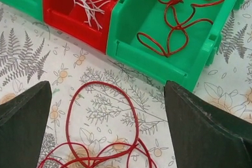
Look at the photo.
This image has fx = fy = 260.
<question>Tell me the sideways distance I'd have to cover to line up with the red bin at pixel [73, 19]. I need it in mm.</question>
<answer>left 50 mm</answer>
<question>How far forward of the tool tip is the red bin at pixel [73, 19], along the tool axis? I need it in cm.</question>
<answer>18.9 cm</answer>
